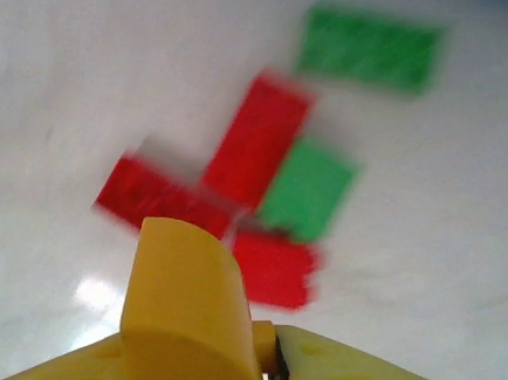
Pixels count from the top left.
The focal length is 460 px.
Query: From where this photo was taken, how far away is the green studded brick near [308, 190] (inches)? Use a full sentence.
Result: The distance between the lens and the green studded brick near [308, 190] is 8.3 in.
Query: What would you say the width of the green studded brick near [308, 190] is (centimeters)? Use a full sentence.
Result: Edge to edge, the green studded brick near [308, 190] spans 3.2 cm.
